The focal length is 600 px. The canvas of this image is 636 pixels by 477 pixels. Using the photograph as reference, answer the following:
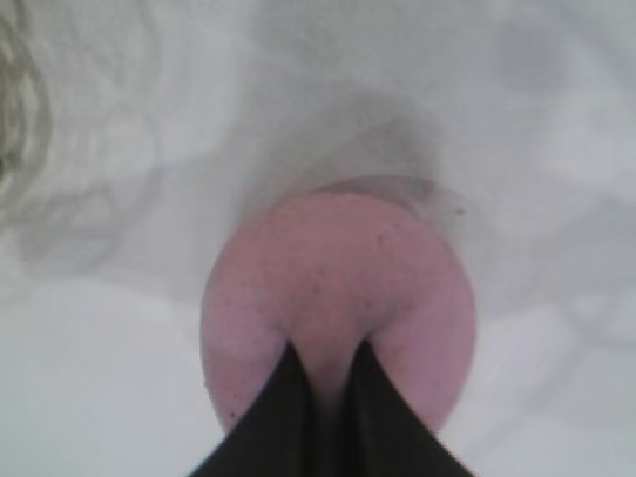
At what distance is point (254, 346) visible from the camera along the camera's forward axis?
11.9 cm

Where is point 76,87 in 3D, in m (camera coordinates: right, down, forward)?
(-0.052, -0.033, 0.133)

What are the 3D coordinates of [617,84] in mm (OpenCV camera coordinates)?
(64, -33, 127)

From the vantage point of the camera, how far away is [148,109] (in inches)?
5.28

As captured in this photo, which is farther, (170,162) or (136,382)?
(136,382)

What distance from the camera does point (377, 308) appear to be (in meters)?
0.118

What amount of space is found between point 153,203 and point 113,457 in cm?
8.5

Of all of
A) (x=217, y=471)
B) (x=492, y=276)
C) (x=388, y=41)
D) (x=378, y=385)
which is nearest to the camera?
(x=217, y=471)

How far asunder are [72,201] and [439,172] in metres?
0.087

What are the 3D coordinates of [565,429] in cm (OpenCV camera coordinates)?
(7.1, 5.5, 17.3)

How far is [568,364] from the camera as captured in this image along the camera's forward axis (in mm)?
162

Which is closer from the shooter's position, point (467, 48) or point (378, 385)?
point (378, 385)

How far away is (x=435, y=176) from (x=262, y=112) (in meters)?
0.042

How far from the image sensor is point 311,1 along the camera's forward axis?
121 mm

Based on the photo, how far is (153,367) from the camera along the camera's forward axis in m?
0.167

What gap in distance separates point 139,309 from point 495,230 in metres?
0.093

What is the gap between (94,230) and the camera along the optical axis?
149mm

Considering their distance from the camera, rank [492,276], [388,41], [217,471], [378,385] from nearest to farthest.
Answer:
[217,471]
[378,385]
[388,41]
[492,276]

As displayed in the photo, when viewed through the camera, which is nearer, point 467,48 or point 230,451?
point 230,451

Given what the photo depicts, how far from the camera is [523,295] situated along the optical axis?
151mm

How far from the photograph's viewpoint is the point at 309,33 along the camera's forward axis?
12.4cm

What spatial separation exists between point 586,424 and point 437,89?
10.8 cm
